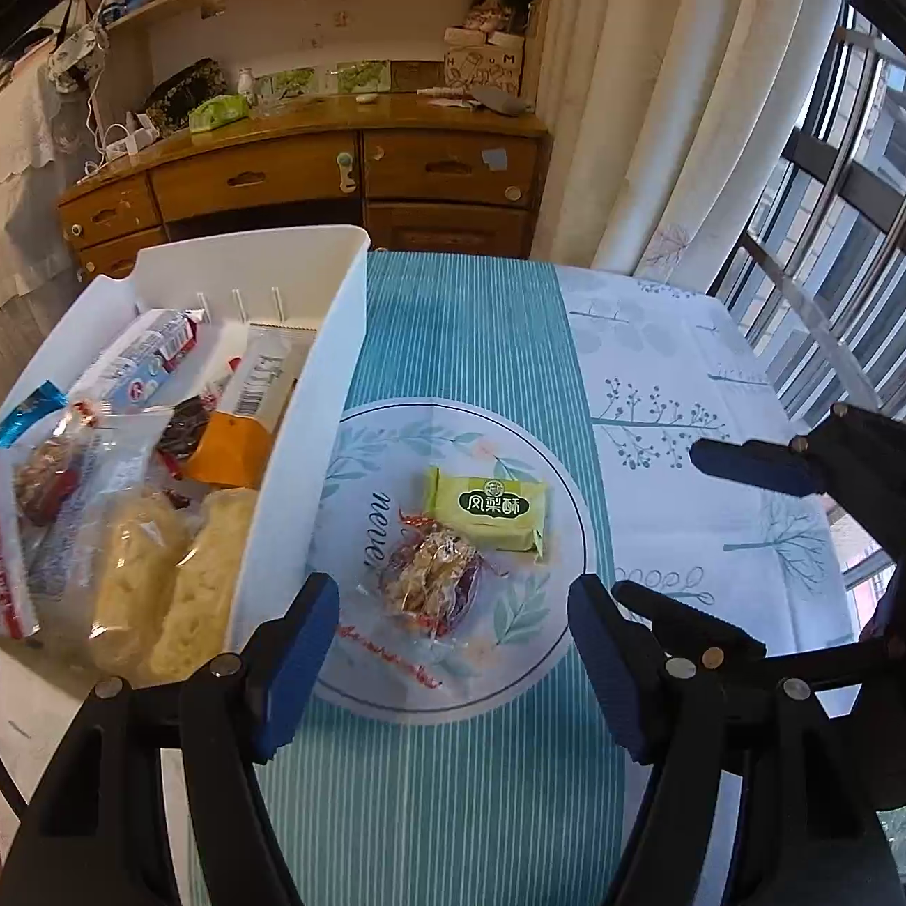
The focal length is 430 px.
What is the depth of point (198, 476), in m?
0.215
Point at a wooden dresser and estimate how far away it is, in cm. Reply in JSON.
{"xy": [429, 178], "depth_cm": 68.0}
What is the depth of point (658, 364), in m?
0.332
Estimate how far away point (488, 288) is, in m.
0.370
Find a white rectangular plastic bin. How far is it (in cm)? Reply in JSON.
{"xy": [317, 265], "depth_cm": 28.7}
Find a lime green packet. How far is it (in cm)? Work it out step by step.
Location: (499, 514)
Endpoints: (425, 504), (544, 522)
Size in the image = √((544 - 425)² + (522 - 504)²) = 120 px
Real size ≈ 6.6 cm
Distance = focal length × real size / size in the image = 430 × 6.6 / 120 = 23.6 cm
